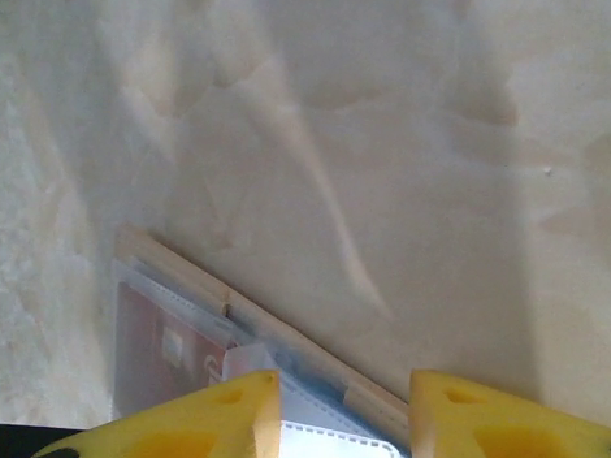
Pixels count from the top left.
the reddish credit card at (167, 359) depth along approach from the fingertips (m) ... 0.054
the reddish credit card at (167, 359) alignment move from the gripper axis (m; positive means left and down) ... 0.055, 0.042
